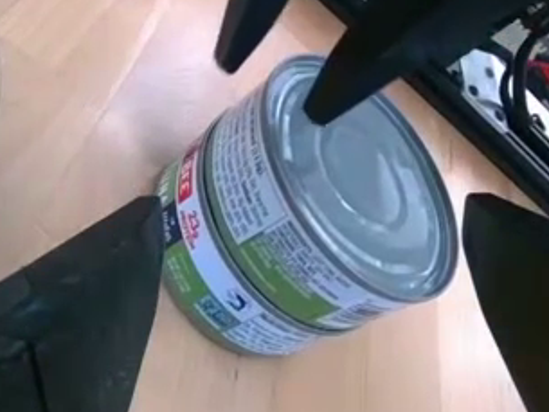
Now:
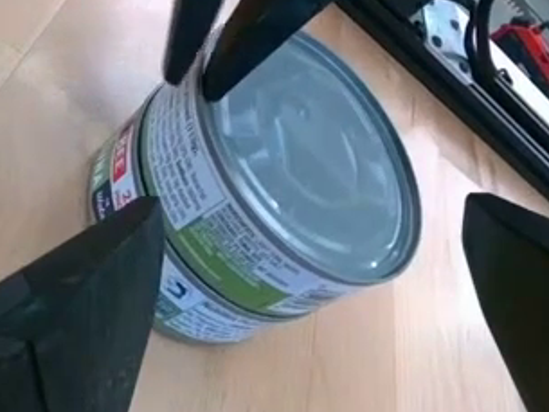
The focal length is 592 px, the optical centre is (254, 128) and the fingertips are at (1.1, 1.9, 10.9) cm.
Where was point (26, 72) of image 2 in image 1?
[105, 128]
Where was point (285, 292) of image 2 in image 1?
[334, 305]
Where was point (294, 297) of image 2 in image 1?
[343, 311]
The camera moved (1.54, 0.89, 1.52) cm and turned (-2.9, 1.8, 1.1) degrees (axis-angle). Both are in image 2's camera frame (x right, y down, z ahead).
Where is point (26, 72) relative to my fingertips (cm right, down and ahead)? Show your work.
Same point in image 1: (105, 128)
Lens distortion: small
Without the rotation = (105, 128) rotated by (2.9, -1.8, -1.1) degrees = (85, 101)
Shift in x = 85 - 26 = 59 px
Pixels from centre = 85 - 254 = -169 px
Depth = (focal length * move right - pixels from centre * move ahead) / shift = (592 * 1.54 - (-169) * 1.52) / 59 = (911.68 - (-256.88)) / 59 = 1168.56 / 59 = 19.8 cm
Right of the camera = (x - centre x) * depth / focal length = (26 - 254) * 19.8 / 592 = -7.6 cm
Down from the camera = (y - centre y) * depth / focal length = (72 - 128) * 19.8 / 592 = -1.9 cm
From the fingertips = (right, down, depth) - fingertips = (-7.6, -1.9, 19.8) - (1.1, 1.9, 10.9) = (-8.7, -3.8, 8.9) cm
Between the fingers? no
